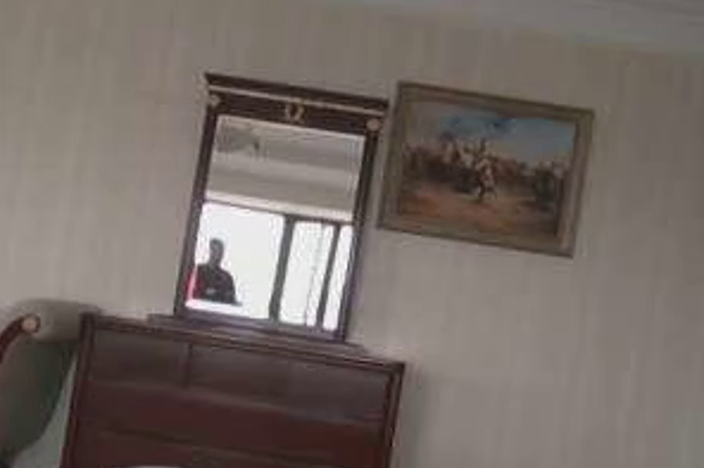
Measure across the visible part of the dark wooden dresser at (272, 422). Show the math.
Physical size ~ 112.8 cm
Edge pixels: (74, 396), (390, 439)
Size in the image = sqrt((390 - 74)**2 + (439 - 396)**2) = 319 px
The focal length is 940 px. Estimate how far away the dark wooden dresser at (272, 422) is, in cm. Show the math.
Distance = focal length * physical size / size in the image = 940 * 112.8 / 319 = 332.4 cm
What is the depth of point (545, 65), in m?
3.832
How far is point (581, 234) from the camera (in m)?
3.818
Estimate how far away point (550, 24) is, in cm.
383.3
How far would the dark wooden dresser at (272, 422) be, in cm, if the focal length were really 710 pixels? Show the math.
Distance = focal length * physical size / size in the image = 710 * 112.8 / 319 = 251.1 cm
